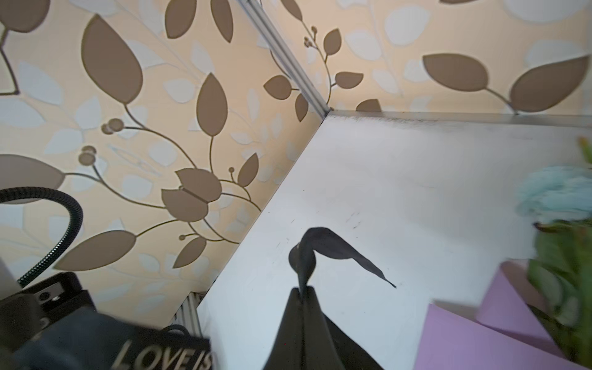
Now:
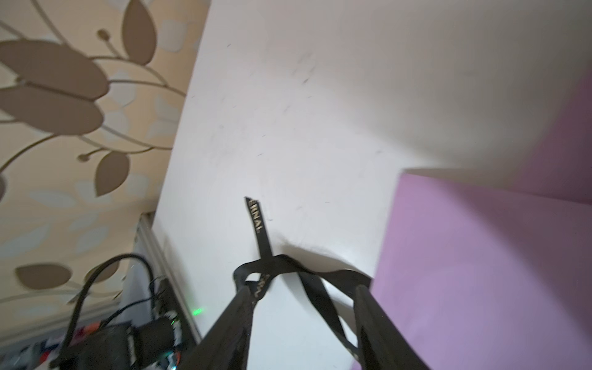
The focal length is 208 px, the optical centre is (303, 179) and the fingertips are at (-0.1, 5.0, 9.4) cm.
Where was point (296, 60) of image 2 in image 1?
[349, 213]
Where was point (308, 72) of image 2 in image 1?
[356, 223]
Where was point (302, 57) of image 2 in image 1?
[353, 213]
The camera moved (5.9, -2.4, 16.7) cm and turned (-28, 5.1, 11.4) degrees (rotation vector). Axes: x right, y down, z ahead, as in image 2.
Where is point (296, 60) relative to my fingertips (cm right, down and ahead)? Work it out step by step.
In image 1: (349, 213)
Lens distortion: small, but non-square pixels can throw off triangulation
Estimated depth ~ 26.8 cm
Right of the camera ~ -0.9 cm
Down from the camera ~ -14.4 cm
From the fingertips = (right, down, depth) - fingertips = (-0.9, -14.4, 26.8) - (-0.1, 5.0, 9.4) = (-0.8, -19.4, 17.4) cm
Between the fingers? no
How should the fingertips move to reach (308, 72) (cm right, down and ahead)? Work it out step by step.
In image 1: (356, 223)
Lens distortion: small, but non-square pixels can throw off triangulation
Estimated depth ~ 25.5 cm
Right of the camera ~ 0.6 cm
Down from the camera ~ -12.3 cm
From the fingertips = (right, down, depth) - fingertips = (0.6, -12.3, 25.5) - (-0.1, 5.0, 9.4) = (0.7, -17.3, 16.1) cm
Between the fingers? no
